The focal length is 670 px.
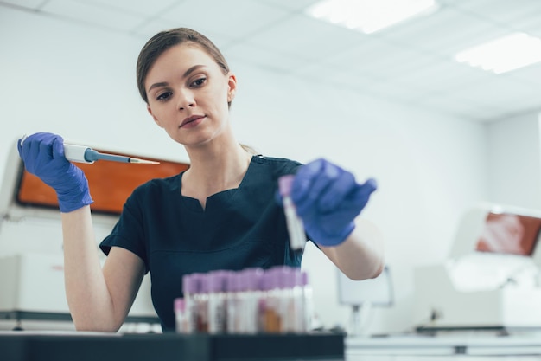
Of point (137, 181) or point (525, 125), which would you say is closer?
point (137, 181)

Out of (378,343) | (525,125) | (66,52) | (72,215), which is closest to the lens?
(72,215)

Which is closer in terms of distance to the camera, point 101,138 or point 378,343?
point 378,343

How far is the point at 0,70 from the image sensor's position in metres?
3.56

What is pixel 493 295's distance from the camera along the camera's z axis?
3814 millimetres

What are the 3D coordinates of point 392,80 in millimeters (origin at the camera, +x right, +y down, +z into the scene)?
(902, -733, 4910)

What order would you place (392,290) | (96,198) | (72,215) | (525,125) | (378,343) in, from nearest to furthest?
(72,215)
(96,198)
(378,343)
(392,290)
(525,125)

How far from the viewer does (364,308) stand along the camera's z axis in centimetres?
478

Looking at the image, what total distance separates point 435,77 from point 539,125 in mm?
1306

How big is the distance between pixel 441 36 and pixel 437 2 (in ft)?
1.66

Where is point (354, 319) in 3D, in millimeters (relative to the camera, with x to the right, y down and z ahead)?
(536, 880, 4234)

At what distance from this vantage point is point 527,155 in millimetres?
5641

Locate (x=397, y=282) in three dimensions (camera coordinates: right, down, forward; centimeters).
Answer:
(95, 77, 501)

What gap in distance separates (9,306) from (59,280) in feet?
0.60

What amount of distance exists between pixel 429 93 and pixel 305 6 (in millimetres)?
1858

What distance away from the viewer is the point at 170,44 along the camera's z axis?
1.26 meters

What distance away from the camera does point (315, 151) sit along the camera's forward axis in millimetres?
4773

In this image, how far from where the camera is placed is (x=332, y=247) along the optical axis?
105 cm

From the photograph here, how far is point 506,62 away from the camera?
4621 mm

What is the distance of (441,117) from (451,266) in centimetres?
168

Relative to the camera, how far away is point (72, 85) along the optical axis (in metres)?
3.80

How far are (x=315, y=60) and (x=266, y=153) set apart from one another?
2.34 ft

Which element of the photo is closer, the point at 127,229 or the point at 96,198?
the point at 127,229
